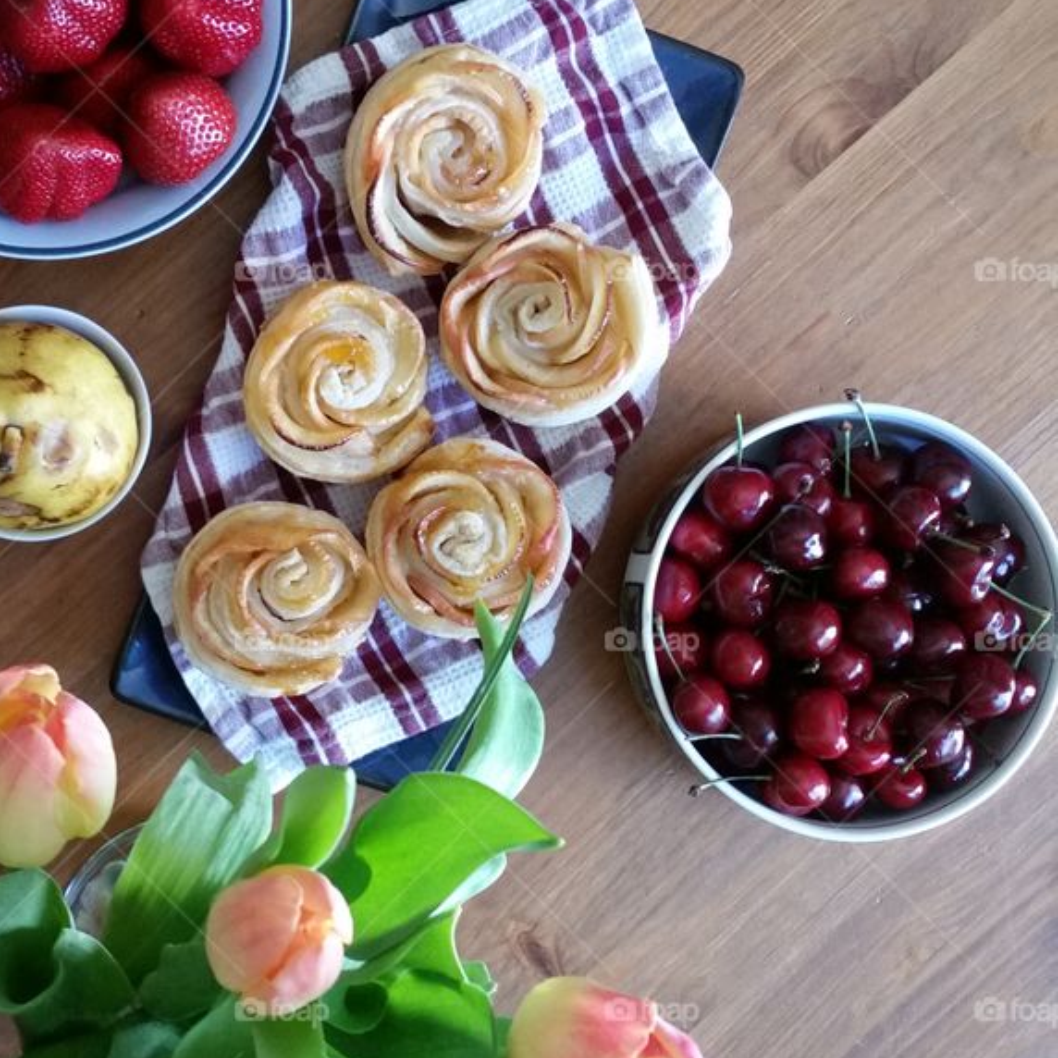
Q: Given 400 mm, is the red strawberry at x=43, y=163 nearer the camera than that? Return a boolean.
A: False
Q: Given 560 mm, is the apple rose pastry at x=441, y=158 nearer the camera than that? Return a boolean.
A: False
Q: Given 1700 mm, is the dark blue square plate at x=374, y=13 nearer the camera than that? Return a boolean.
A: True
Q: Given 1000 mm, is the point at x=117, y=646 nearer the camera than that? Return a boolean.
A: True
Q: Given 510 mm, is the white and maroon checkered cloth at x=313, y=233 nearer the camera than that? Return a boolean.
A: False
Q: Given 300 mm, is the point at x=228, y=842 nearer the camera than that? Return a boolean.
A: False
